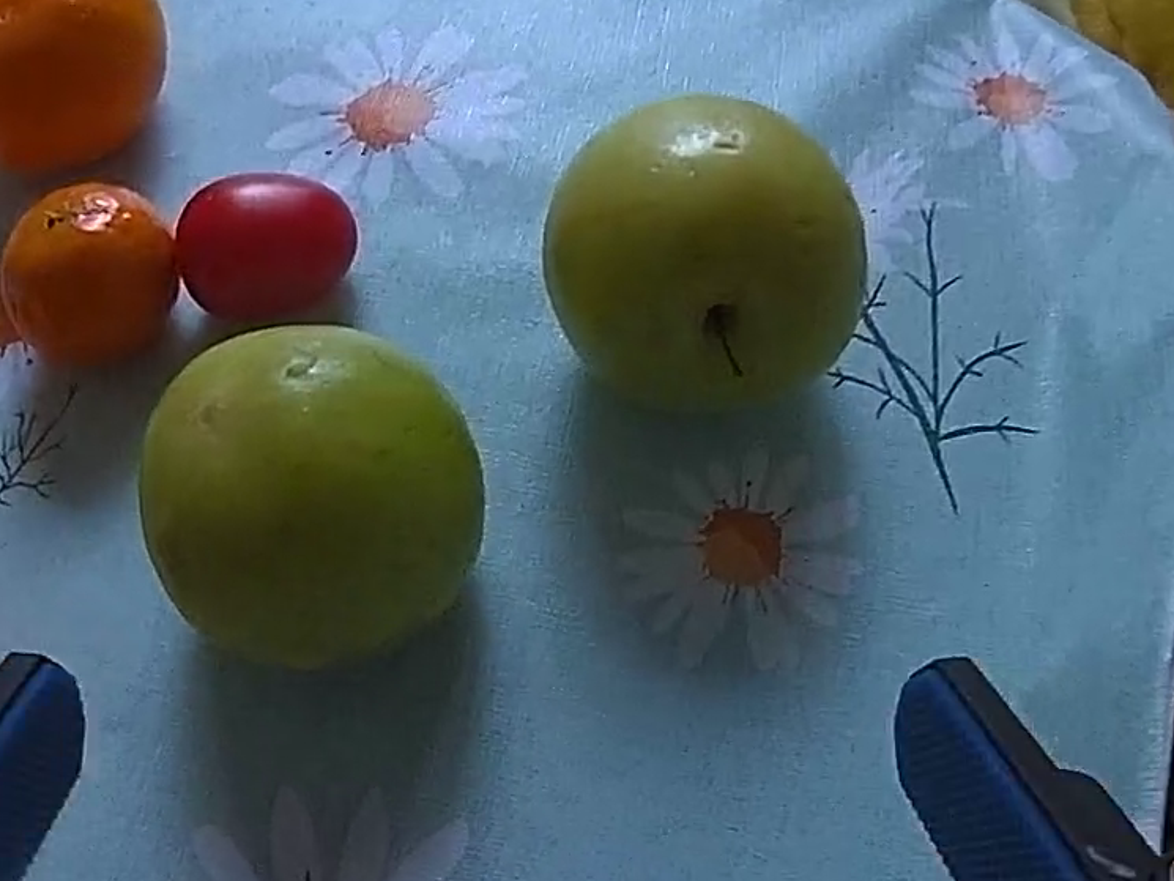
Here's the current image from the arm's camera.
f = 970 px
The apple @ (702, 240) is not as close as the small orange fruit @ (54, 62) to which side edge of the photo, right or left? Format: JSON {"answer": "left"}
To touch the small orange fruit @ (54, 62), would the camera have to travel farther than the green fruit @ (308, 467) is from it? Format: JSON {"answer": "yes"}
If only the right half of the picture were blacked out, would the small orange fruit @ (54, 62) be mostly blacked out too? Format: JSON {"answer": "no"}
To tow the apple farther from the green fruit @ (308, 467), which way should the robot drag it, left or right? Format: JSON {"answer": "right"}
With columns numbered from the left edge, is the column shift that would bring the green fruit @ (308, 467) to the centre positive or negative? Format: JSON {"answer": "positive"}
